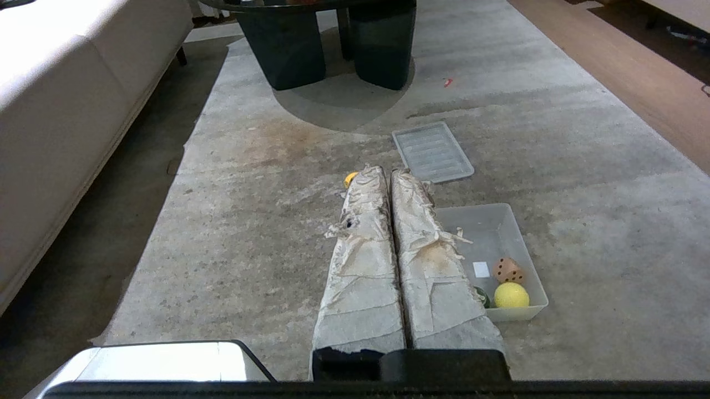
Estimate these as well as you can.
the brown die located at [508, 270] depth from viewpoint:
0.749 meters
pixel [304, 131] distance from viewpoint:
1.288 meters
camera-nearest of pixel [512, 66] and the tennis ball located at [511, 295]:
the tennis ball located at [511, 295]
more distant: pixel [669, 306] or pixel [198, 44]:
pixel [198, 44]
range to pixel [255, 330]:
0.786 meters
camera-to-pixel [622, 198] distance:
0.918 meters
